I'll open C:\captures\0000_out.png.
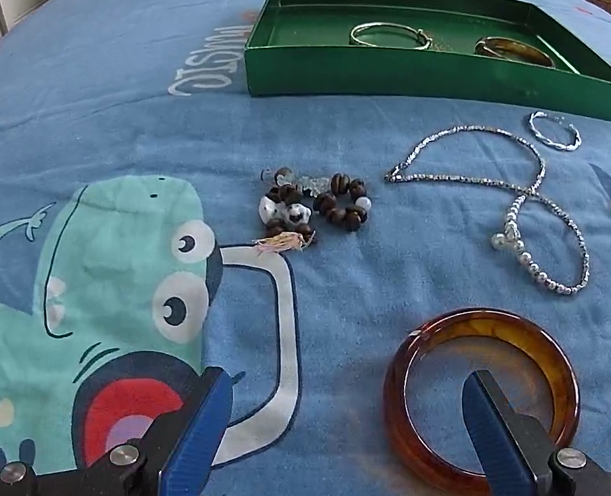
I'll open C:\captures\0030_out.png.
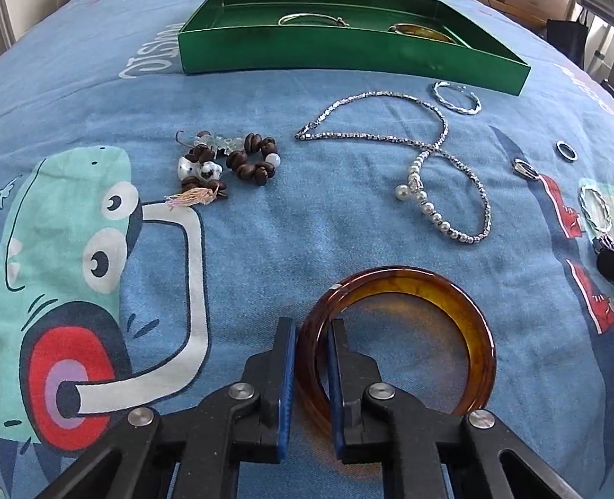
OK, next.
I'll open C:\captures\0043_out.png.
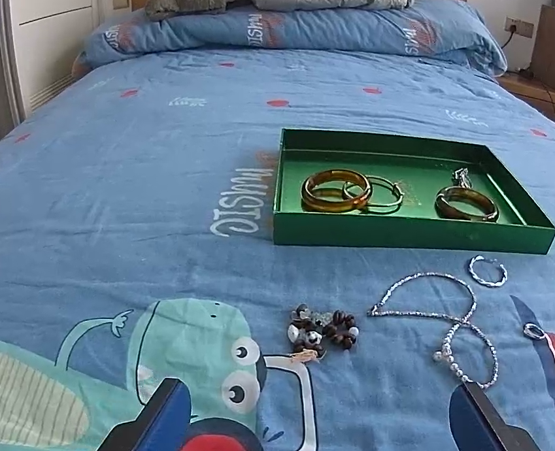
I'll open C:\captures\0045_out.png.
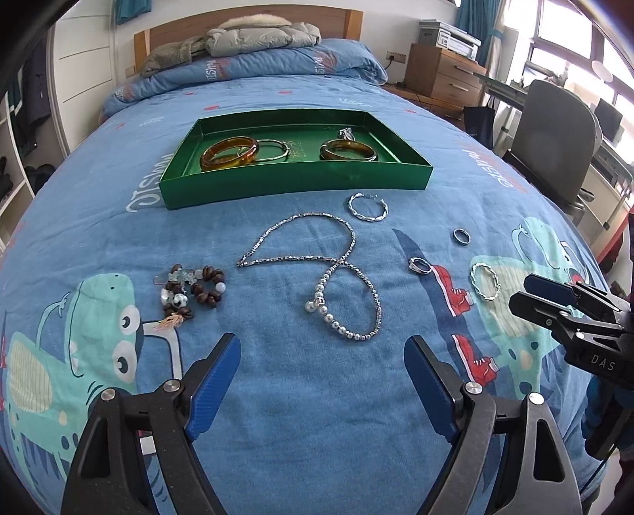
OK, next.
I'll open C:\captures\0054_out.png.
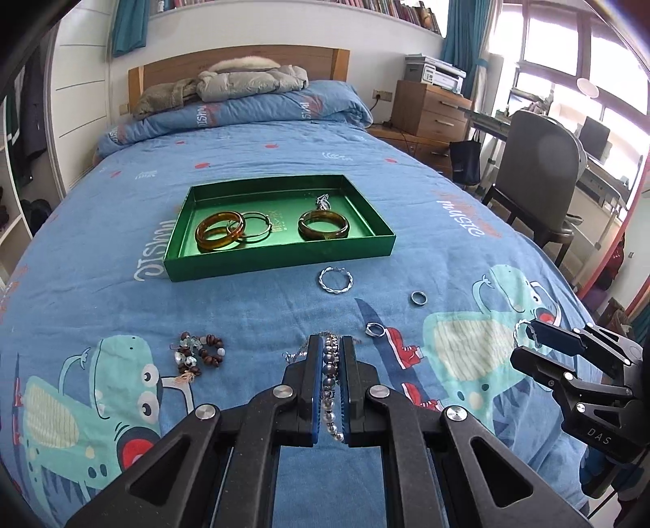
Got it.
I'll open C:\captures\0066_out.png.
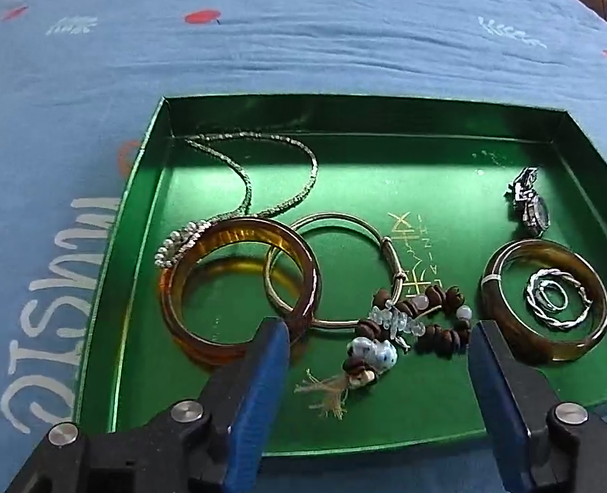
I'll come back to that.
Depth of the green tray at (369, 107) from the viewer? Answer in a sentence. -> It's about 27.6cm away.
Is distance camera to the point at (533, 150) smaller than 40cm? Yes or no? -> Yes.
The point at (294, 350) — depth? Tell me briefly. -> About 19.4cm.
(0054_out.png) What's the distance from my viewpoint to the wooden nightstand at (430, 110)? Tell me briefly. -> 138.0cm.
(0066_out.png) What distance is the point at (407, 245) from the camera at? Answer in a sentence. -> Its depth is about 23.3cm.
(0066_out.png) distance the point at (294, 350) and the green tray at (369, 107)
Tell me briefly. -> Approximately 16.8cm.
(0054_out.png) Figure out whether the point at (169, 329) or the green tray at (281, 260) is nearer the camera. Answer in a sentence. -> The point at (169, 329) is the nearer one.
